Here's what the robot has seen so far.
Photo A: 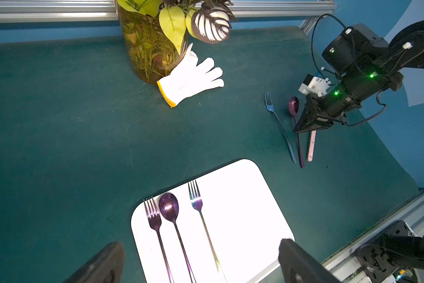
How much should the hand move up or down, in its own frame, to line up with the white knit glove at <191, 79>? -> About 1.9 inches up.
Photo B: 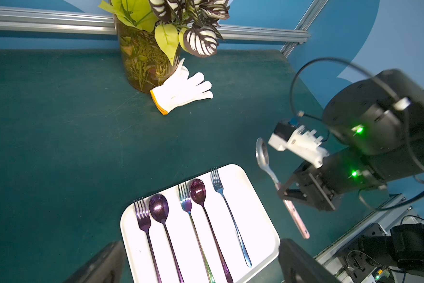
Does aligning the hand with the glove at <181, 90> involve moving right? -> No.
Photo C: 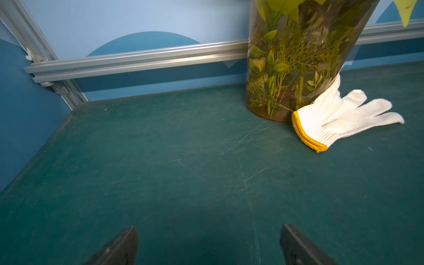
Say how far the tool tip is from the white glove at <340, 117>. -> I estimate 10.7 inches.
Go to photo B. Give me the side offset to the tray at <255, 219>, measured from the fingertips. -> Probably 5.1 inches right.
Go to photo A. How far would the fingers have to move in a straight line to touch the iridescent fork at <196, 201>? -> Around 10.0 inches, I'd say.
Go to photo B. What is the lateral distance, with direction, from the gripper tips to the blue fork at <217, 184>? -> That's 1.5 inches right.
